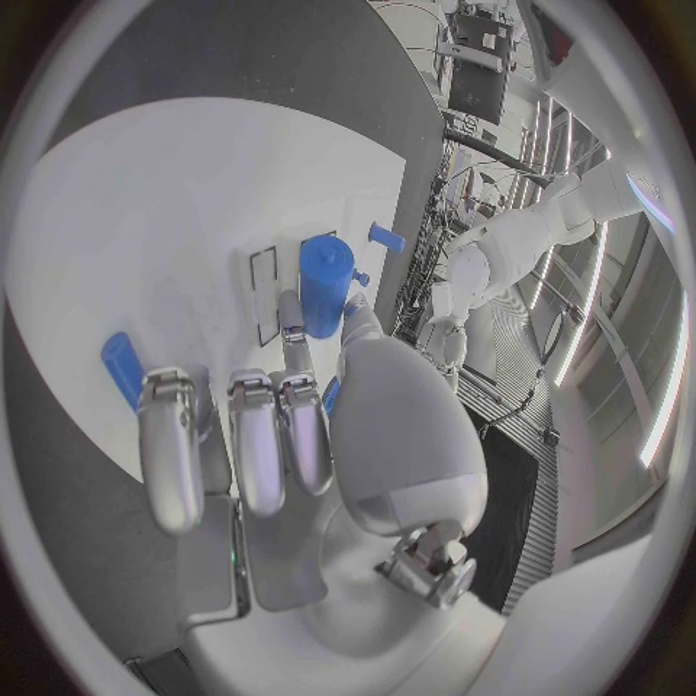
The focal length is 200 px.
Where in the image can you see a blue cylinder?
[325, 284]

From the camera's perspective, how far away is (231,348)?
0.389 feet

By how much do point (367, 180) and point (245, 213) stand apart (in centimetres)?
14.5

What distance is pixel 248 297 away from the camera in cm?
11.6

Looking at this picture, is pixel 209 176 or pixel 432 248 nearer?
pixel 209 176

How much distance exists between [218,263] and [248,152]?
0.05m

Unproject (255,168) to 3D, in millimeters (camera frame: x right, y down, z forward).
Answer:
(-46, -77, 83)

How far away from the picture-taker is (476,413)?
41.12 inches

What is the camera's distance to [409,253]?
20.88 inches

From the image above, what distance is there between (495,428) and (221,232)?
1512mm

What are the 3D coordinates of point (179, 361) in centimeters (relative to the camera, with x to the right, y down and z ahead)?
(-9.1, 0.6, 8.7)

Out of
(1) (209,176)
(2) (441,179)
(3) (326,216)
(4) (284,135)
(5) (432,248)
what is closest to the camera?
(1) (209,176)

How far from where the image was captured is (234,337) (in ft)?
0.39

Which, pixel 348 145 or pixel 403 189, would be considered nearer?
pixel 348 145

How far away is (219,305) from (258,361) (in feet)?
0.19

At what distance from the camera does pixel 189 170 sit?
0.06m

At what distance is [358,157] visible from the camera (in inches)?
5.90

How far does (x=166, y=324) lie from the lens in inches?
2.91
